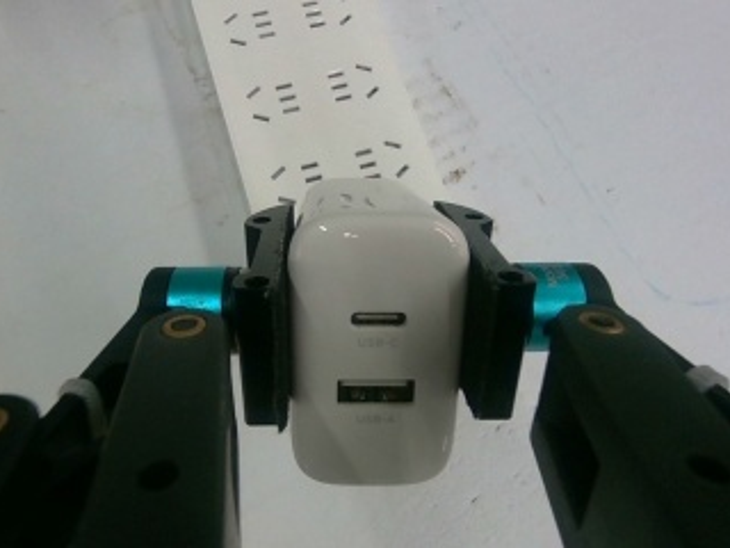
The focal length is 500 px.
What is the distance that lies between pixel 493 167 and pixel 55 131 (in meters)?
0.225

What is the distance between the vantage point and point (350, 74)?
234mm

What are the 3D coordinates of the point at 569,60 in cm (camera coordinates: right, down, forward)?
(11.6, -12.2, 29.2)

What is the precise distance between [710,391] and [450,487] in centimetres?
16.4

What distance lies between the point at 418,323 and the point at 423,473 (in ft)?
0.110

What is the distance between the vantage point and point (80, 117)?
0.239 meters

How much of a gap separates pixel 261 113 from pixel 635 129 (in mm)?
206

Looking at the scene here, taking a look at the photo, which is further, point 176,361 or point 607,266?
point 607,266

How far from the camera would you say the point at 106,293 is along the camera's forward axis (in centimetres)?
21.9

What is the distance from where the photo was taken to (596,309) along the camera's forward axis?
0.275 feet

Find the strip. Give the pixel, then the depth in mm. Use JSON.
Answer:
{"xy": [309, 78], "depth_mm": 230}

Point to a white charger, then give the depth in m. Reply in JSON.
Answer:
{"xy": [377, 343], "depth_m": 0.096}

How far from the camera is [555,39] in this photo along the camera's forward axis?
0.967 ft

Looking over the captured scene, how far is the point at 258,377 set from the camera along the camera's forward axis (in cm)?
8.8

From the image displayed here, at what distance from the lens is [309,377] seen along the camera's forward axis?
0.321 feet

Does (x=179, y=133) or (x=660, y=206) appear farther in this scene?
(x=660, y=206)

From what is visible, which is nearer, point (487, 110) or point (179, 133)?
point (179, 133)

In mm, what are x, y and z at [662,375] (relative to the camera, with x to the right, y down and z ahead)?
(39, 13, 68)

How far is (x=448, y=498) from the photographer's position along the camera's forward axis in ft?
0.719
